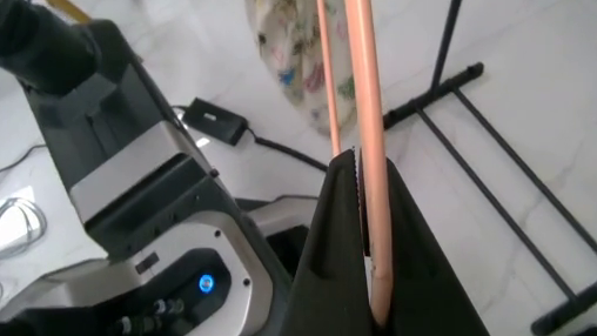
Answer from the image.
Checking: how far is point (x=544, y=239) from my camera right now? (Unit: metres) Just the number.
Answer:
0.993
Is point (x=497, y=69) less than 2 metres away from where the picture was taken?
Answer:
yes
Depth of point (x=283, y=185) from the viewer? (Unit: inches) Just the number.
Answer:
46.3
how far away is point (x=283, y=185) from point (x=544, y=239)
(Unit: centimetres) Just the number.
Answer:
76.0
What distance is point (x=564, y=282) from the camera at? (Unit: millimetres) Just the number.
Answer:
940
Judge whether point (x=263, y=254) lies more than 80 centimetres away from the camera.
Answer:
no
